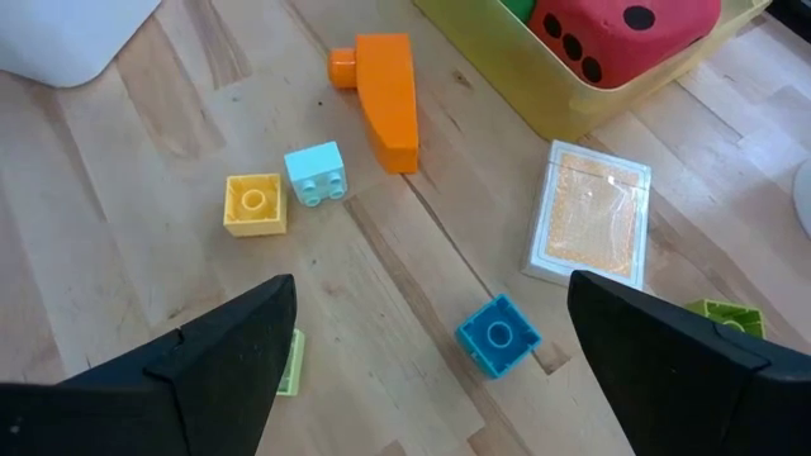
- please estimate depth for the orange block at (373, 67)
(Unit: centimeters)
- 27.1 cm.
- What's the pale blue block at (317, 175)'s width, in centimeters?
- 3.1 cm.
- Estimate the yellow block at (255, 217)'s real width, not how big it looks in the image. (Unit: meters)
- 0.035 m.
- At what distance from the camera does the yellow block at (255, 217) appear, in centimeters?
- 24.1 cm.
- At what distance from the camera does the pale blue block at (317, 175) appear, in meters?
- 0.239 m.
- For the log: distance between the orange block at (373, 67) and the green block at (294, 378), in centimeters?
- 19.5 cm.
